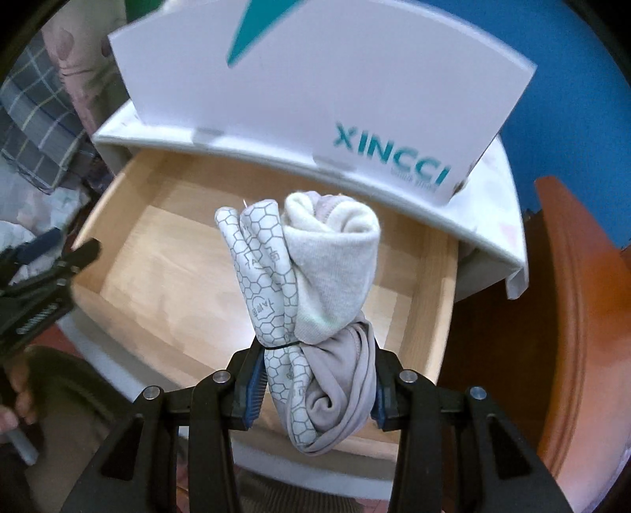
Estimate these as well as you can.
[request] Which of the two, point column 332, row 404 or point column 150, row 321, is further from the camera?
[reply] point column 150, row 321
[request] Looking at this photo, what's the depth of point column 262, row 131 in cm? Roughly is fine. Spell it out.
[reply] twenty centimetres
[request] Camera-to-point column 349, row 391 range in cm? Roughly is fine. Spell it out.
[reply] eight centimetres
[request] Compute the depth of point column 222, row 401 in camera coordinates. In cm, please. Roughly is fine. Spell it out.
[reply] seven centimetres
